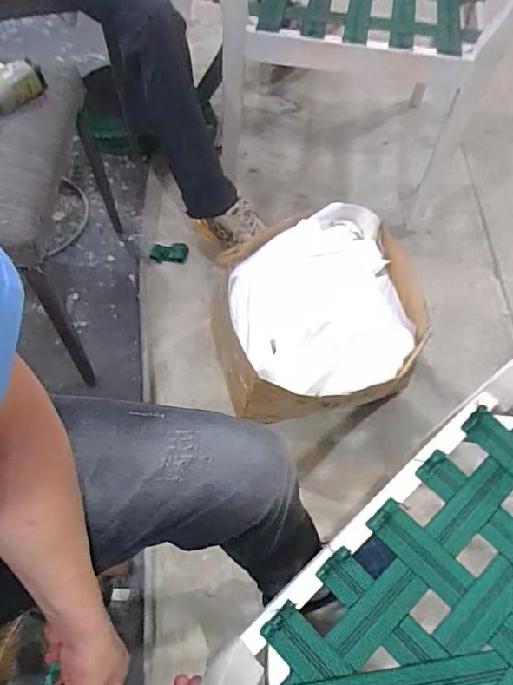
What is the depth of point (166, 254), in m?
1.30
